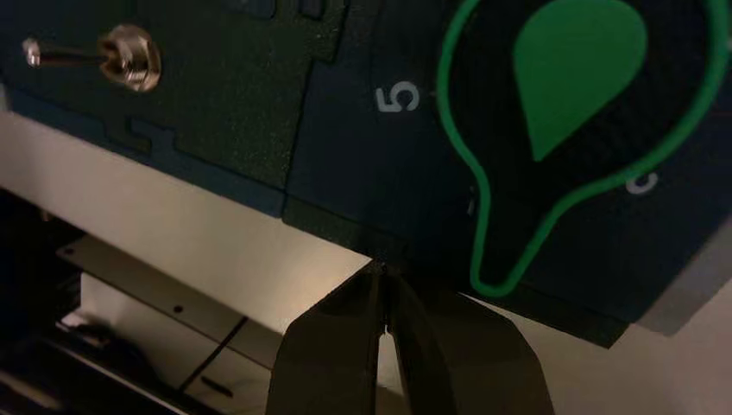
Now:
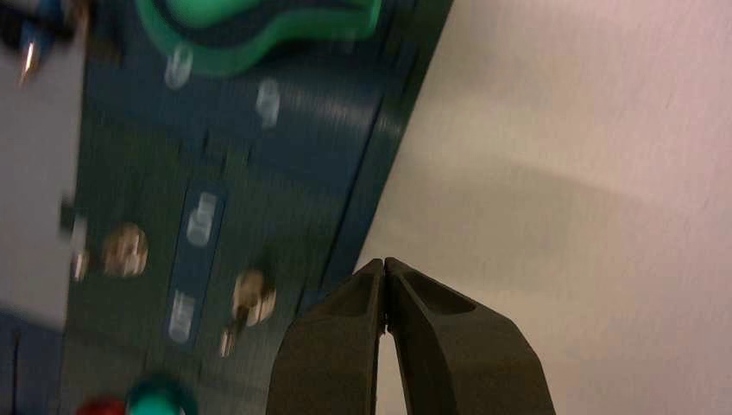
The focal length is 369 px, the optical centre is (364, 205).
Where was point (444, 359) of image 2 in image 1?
on the gripper
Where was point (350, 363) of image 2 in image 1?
on the gripper
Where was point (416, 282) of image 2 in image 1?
on the gripper
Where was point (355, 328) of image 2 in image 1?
on the gripper
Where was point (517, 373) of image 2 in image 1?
on the gripper
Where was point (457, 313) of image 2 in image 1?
on the gripper
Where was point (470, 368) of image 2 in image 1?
on the gripper
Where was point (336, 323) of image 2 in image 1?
on the gripper
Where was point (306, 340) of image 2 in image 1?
on the gripper
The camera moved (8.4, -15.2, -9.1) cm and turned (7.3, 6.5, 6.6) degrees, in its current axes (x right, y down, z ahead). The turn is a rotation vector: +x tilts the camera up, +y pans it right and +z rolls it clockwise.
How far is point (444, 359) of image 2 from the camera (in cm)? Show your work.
In image 1: it moves with the camera, so can't triangulate
Depth by eye ≈ 7.0 cm
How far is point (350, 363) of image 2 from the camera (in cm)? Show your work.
In image 1: it moves with the camera, so can't triangulate
Depth by eye ≈ 7.1 cm
